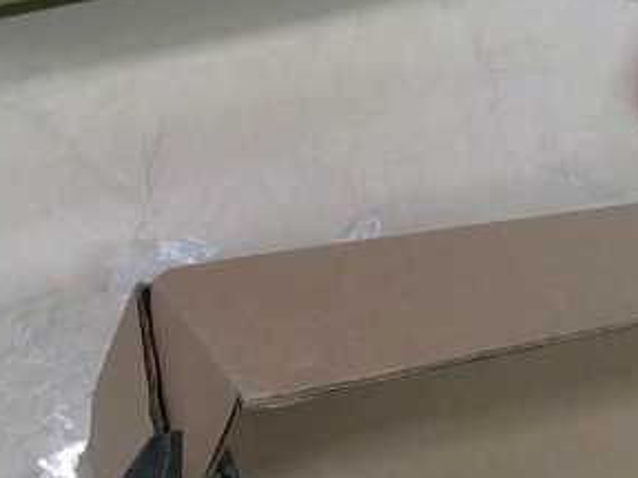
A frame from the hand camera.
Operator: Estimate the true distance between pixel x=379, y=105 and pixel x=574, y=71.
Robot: roughly 108 mm
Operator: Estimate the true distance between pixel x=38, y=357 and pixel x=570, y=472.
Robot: roughly 214 mm
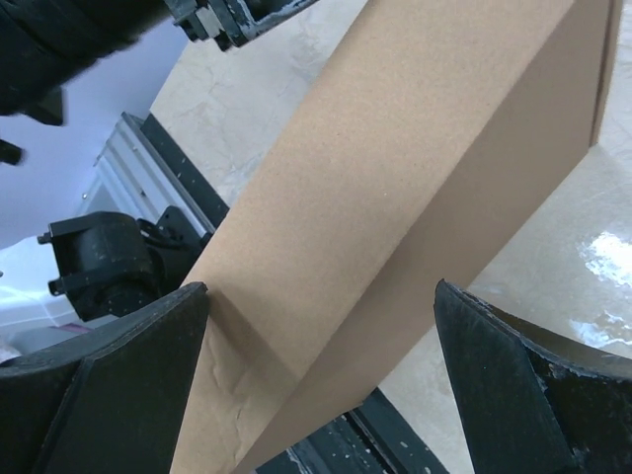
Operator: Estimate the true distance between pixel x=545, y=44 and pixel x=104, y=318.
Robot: roughly 370 mm
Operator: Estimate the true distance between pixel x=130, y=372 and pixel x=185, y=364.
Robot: roughly 35 mm
